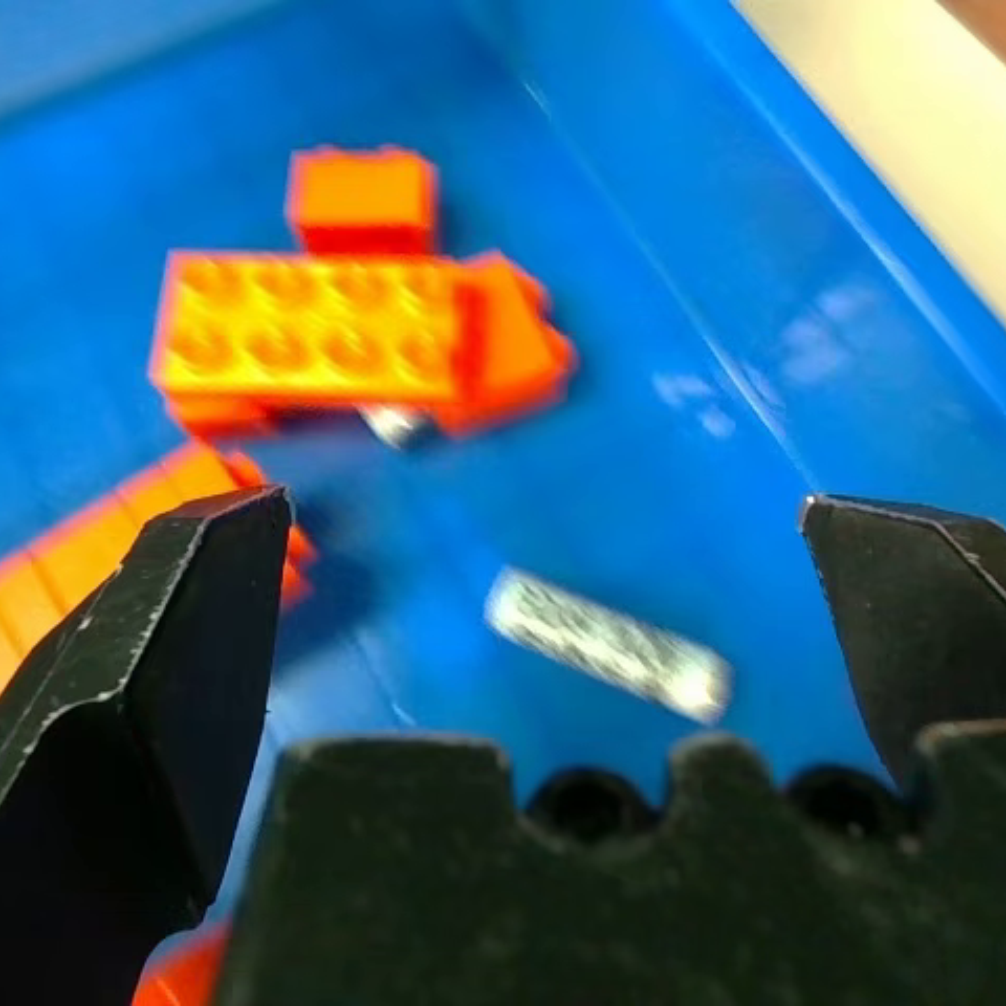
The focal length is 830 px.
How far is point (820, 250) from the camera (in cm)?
18.3
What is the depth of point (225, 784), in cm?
7.2
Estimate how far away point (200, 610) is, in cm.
7.0
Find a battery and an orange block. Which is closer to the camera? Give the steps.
Battery: at (665, 669), depth ≈ 15.6 cm
Orange block: at (355, 200), depth ≈ 18.6 cm
Comparison: 15.6 < 18.6
Answer: battery
